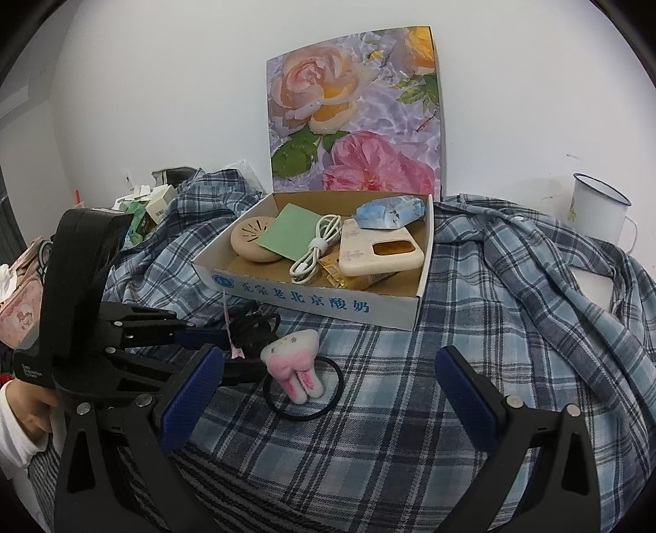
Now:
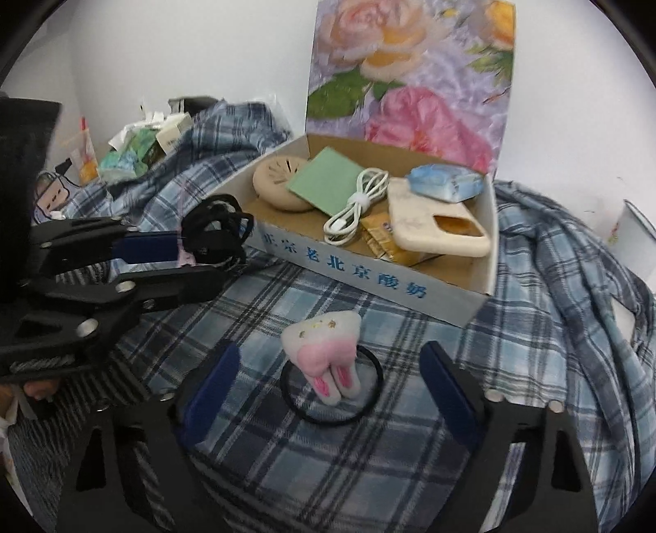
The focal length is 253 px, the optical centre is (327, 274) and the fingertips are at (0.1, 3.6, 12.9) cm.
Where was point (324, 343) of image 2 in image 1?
[288, 355]
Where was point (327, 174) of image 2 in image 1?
[290, 227]
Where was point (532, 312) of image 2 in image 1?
[483, 304]
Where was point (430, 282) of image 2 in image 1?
[370, 297]
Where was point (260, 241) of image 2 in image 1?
[241, 290]
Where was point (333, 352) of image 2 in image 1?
[294, 360]
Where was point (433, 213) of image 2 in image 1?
[374, 242]
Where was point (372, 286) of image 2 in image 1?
[328, 310]
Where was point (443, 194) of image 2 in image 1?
[383, 224]
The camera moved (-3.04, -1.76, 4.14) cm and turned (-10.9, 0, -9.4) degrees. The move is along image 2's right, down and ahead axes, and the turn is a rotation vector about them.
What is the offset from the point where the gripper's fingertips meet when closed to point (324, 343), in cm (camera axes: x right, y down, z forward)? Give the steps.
Same point in image 1: (288, 355)
Lens distortion: small
Corrected for the turn = (288, 355) rotated by (10.9, 0, 9.4) degrees = (281, 298)
Shift in y = 298 - 343 = -45 px
Pixels from centre = 298 - 274 = 24 px
Depth = (focal length * move down - pixels from centre * move ahead) / shift = (253 * (-1.76) - 24 * 4.14) / (-45) = (-445.28 - 99.36) / (-45) = -544.64 / (-45) = 12.1 cm
Right of the camera = (x - centre x) * depth / focal length = (324 - 327) * 12.1 / 253 = -0.1 cm
Down from the camera = (y - centre y) * depth / focal length = (343 - 274) * 12.1 / 253 = 3.3 cm
From the fingertips = (right, down, depth) - fingertips = (-0.1, 3.3, 12.1) - (0.1, 3.6, 12.9) = (-0.2, -0.3, -0.8) cm
Would the fingertips close on that exact spot? yes
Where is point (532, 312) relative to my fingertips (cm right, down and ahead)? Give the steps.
Same point in image 1: (483, 304)
Lens distortion: too large to triangulate
Depth ≈ 14.4 cm
Right of the camera ≈ 15.7 cm
Down from the camera ≈ 2.9 cm
From the fingertips = (right, down, depth) - fingertips = (15.7, 2.9, 14.4) - (0.1, 3.6, 12.9) = (15.6, -0.7, 1.5) cm
Would the fingertips close on that exact spot? no
